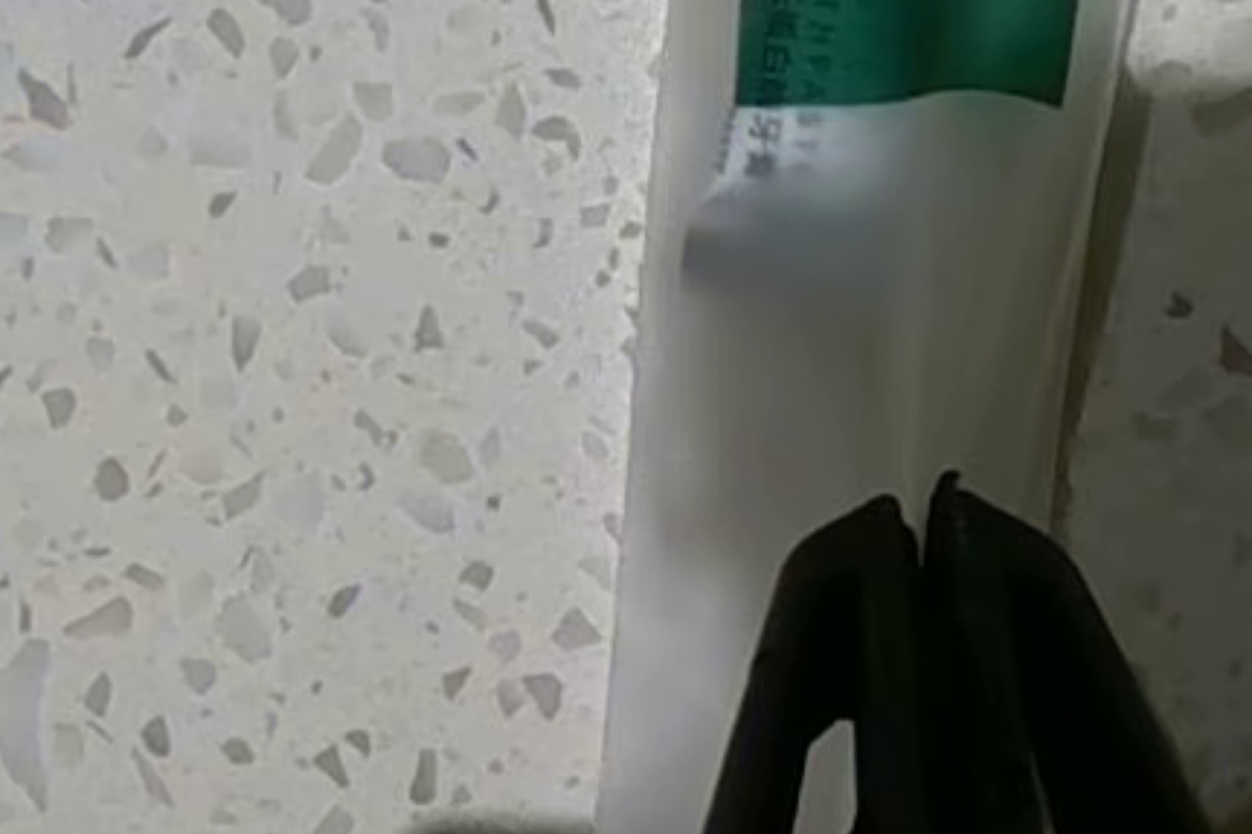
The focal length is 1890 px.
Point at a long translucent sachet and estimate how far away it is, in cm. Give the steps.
Pixel: (913, 172)
Edge pixels: (637, 348), (1073, 392)
Size in pixels = √((1073 − 637)² + (392 − 348)²) = 438 px
Real size ≈ 3.3 cm
Depth = focal length × real size / size in pixels = 1890 × 3.3 / 438 = 14.2 cm
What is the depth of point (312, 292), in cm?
15.0
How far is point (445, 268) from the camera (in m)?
0.149
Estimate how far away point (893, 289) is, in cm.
13.1
